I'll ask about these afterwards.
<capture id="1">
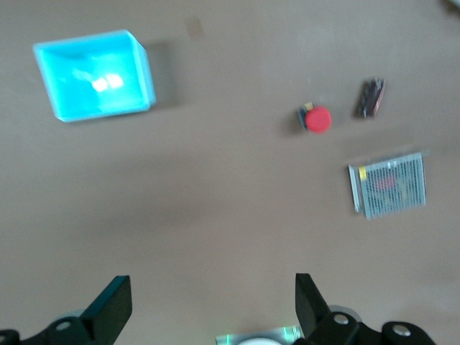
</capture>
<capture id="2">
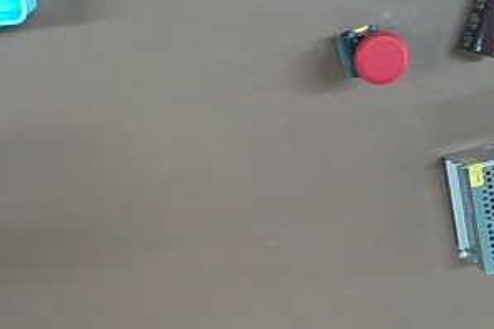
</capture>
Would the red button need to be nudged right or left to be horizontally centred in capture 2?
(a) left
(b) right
(a) left
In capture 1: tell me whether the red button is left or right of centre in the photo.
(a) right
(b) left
(a) right
